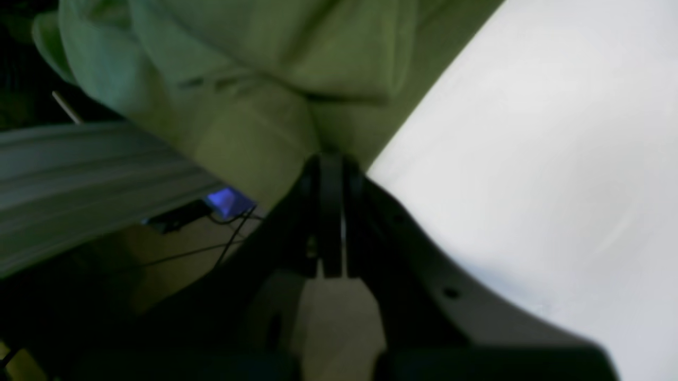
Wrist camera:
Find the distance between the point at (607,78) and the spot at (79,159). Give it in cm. 28.3 centimetres.
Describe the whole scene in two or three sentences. A dark gripper reaches in from the bottom towards a crumpled olive-green cloth beside a plain white surface. On the left there is a pale, ridged grey object, with a small glowing blue-violet light and thin dark cables near its end. The lower left of the background is dim and blurry.
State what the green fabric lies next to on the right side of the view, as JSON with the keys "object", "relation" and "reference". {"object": "green fabric", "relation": "next to", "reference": "white surface"}
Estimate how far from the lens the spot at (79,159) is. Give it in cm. 17.9 centimetres.
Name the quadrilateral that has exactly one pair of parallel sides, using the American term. It is called a trapezoid.
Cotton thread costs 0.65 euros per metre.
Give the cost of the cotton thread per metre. The cotton thread costs 0.65 euros per metre.
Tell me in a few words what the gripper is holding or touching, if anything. Apparently the green fabric
